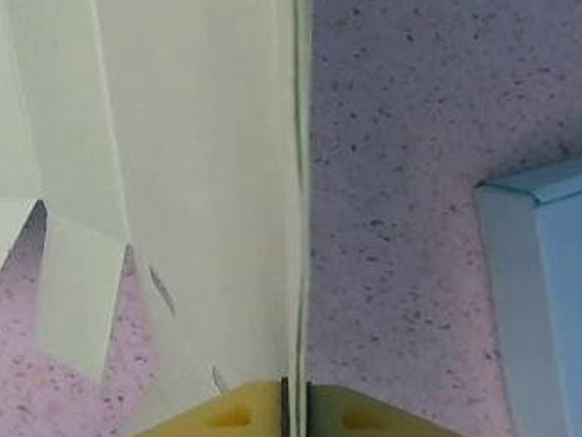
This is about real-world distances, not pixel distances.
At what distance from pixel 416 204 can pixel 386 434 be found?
0.781 ft

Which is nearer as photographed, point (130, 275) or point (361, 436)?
point (361, 436)

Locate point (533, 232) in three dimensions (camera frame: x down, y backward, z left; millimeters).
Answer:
(5, -280, -98)

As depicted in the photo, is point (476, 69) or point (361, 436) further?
point (476, 69)

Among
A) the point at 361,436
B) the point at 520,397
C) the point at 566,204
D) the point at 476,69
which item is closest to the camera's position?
the point at 361,436

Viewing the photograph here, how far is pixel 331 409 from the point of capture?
3.27 inches

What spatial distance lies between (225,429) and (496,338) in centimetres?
27.5

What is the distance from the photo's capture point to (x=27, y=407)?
0.938ft

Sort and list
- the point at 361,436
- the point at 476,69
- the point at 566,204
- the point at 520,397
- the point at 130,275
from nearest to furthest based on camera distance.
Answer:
1. the point at 361,436
2. the point at 130,275
3. the point at 566,204
4. the point at 476,69
5. the point at 520,397

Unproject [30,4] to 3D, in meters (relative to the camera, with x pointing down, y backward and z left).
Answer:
(-0.058, -0.184, 0.071)

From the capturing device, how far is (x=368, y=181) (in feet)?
0.988

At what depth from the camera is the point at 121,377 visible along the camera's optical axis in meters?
0.293

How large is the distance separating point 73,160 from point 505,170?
197mm

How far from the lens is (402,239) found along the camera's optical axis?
310 mm

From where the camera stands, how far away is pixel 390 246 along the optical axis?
0.309m

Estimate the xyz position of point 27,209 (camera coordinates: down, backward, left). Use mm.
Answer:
(-3, -220, 84)

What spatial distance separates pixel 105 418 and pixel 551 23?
260mm

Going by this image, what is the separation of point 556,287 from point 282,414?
9.00 inches

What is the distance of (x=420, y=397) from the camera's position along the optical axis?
0.327 m

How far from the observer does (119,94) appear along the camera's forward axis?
0.173 m

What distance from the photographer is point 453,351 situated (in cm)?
32.6

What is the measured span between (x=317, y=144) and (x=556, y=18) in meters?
0.125
